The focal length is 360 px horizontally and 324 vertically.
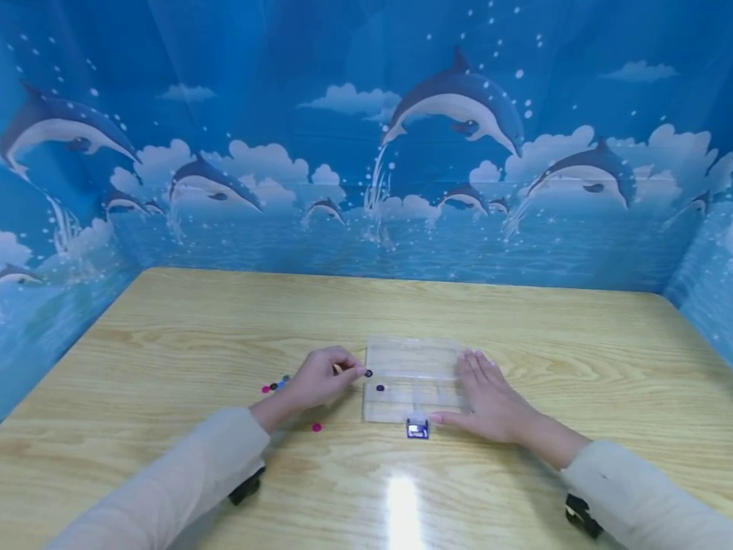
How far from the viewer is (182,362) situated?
1.753 ft

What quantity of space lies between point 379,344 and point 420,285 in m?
0.179

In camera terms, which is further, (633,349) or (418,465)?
(633,349)

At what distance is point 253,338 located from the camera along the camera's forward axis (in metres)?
0.577

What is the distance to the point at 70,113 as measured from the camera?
502mm

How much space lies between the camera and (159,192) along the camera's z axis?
0.608 meters

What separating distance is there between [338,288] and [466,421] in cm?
34.3

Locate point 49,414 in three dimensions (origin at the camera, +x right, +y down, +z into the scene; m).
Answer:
(-0.417, 0.202, 0.461)

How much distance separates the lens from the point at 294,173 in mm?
569

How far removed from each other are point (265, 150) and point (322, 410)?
418mm

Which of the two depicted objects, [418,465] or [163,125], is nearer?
[418,465]

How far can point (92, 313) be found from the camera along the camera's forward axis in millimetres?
595

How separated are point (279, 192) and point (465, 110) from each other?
310mm

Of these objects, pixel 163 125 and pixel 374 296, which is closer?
pixel 163 125

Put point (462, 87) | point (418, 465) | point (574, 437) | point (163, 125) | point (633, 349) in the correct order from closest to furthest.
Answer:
point (574, 437) < point (418, 465) < point (462, 87) < point (163, 125) < point (633, 349)

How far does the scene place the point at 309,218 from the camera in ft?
2.051

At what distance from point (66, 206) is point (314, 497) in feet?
1.767

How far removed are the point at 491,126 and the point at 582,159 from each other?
14.9 cm

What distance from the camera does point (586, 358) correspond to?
0.559 metres

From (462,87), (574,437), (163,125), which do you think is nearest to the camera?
(574,437)

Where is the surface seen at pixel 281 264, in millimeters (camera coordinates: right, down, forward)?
(-168, -22, 708)

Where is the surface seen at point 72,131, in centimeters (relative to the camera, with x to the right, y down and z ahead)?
(-42.8, -23.1, 51.3)

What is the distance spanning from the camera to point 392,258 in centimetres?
67.0
